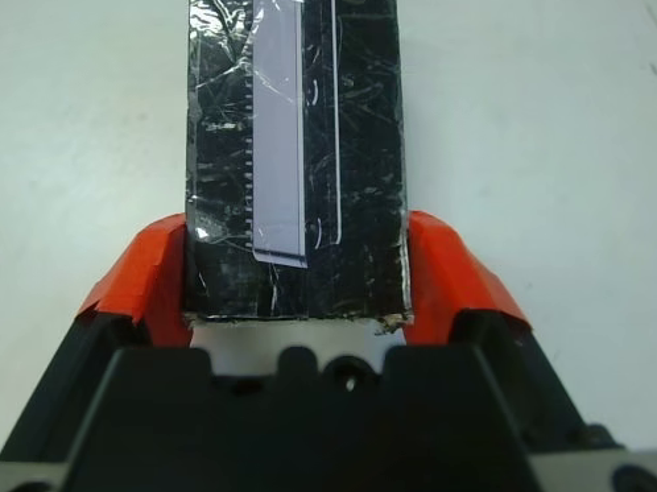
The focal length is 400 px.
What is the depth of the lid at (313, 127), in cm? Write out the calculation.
Actual size ≈ 5.8 cm
Edge pixels: (189, 127), (401, 127)
Size in pixels = 401 - 189 = 212 px
Distance from the camera = focal length · actual size / size in pixels = 400 · 5.8 / 212 = 10.9 cm
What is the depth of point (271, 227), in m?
0.105
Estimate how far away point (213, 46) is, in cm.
11.1
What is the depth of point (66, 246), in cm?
13.2
